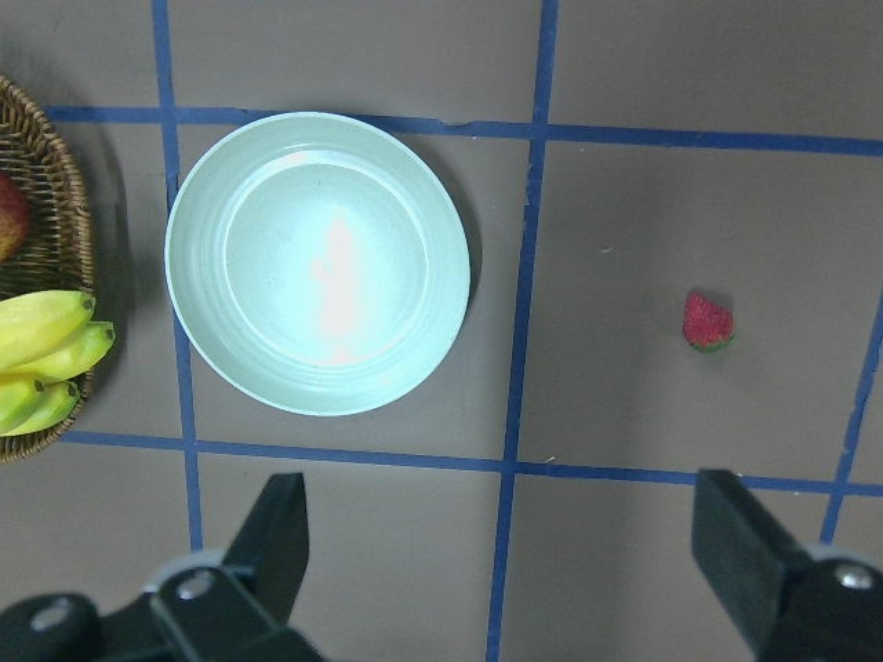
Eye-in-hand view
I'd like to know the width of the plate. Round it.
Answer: 8 inches.
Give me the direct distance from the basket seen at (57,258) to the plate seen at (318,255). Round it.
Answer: 7 inches.
